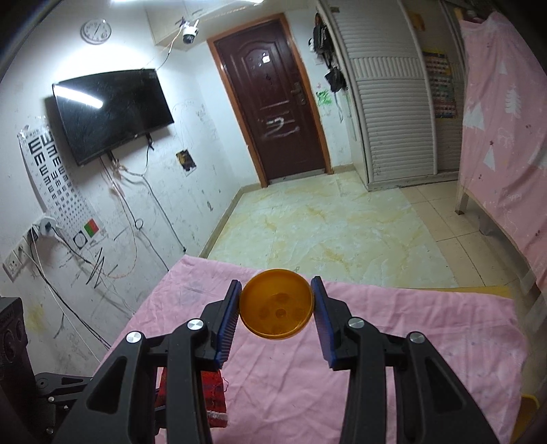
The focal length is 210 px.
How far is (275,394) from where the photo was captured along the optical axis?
6.46 inches

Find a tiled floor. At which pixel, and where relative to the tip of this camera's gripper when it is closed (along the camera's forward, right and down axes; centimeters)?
[325,222], offset (152.7, 40.3, -12.5)

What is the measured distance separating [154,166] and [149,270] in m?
0.719

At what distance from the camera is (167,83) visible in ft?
4.384

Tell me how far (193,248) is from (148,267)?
503 millimetres

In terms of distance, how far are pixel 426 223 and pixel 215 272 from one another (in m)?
1.536

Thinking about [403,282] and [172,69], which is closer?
[403,282]

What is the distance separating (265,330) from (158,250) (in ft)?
4.494

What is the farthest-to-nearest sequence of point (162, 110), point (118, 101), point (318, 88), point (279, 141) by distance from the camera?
point (279, 141) > point (318, 88) > point (162, 110) > point (118, 101)

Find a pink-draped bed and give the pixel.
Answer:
(506,137)

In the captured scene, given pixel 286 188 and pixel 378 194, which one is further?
pixel 286 188

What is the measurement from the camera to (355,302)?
0.221m

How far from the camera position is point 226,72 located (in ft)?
5.833

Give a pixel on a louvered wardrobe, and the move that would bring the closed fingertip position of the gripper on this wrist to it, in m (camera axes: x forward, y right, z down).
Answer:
(386, 102), offset (1.170, 0.919, -1.111)

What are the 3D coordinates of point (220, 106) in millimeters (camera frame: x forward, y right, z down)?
(2028, -621, -1460)

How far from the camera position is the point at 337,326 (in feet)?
0.264

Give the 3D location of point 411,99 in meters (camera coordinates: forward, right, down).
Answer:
(1.215, 1.155, -1.134)

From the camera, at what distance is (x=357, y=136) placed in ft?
5.299

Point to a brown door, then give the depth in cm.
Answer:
(274, 102), 200.5 cm

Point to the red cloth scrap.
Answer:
[212, 396]

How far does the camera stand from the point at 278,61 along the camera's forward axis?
1686 millimetres

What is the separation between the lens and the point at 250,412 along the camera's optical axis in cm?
15.2

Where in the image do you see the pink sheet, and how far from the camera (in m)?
(442, 324), 0.154 m
